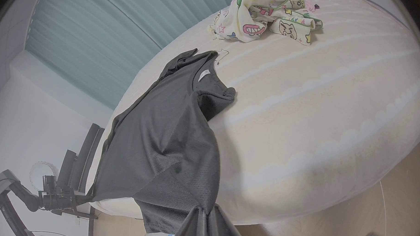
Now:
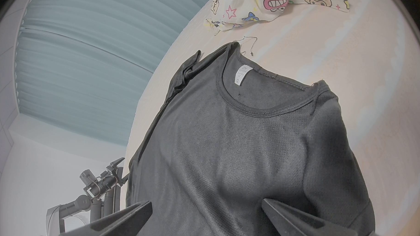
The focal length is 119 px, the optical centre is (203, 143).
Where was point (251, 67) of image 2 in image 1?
[209, 72]
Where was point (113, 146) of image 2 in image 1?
[101, 106]
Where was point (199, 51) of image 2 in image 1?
[196, 48]
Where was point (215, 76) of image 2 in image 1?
[193, 71]
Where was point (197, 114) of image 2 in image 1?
[172, 93]
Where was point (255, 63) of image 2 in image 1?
[214, 70]
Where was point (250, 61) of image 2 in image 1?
[213, 68]
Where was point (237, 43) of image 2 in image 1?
[216, 53]
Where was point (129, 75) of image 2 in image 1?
[139, 44]
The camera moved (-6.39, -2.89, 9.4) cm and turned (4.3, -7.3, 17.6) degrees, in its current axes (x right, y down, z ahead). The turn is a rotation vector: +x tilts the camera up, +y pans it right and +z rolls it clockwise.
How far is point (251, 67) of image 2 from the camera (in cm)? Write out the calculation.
Same point in image 1: (209, 72)
Lens distortion: too large to triangulate
Depth by eye ≈ 13.9 cm
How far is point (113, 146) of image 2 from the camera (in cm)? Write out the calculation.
Same point in image 1: (101, 106)
Lens distortion: too large to triangulate
Depth by eye ≈ 204.1 cm
